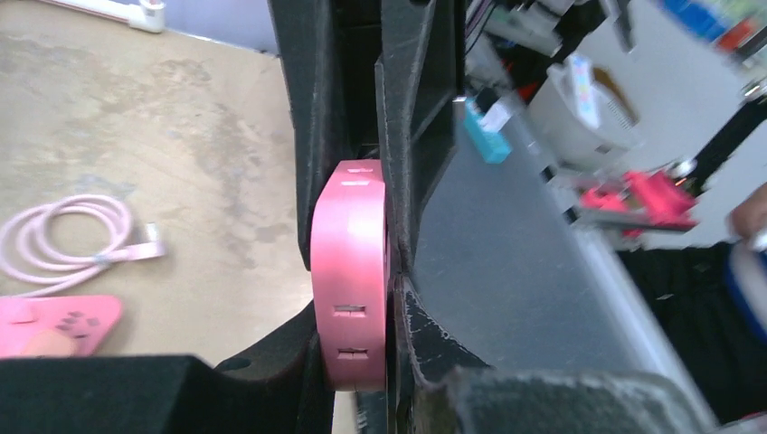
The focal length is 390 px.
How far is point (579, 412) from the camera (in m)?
0.031
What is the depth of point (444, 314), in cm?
52.5
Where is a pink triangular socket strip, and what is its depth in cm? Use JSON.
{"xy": [57, 321], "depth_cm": 31.6}
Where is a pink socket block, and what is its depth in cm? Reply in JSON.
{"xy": [350, 255], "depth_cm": 9.2}
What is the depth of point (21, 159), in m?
0.420
